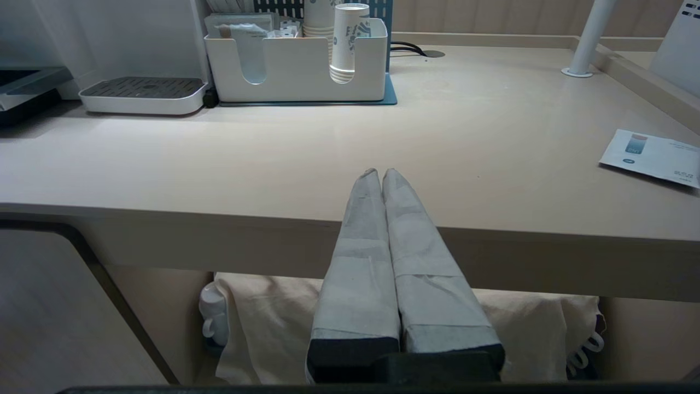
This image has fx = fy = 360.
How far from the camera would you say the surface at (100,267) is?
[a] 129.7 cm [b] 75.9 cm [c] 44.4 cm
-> c
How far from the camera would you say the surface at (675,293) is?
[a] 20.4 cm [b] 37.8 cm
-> b
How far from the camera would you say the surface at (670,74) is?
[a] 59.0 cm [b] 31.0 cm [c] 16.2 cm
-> a
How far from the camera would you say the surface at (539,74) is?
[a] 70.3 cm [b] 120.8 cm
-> a
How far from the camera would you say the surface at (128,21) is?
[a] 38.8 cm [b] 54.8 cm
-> b
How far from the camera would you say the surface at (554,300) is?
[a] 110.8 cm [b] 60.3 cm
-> b
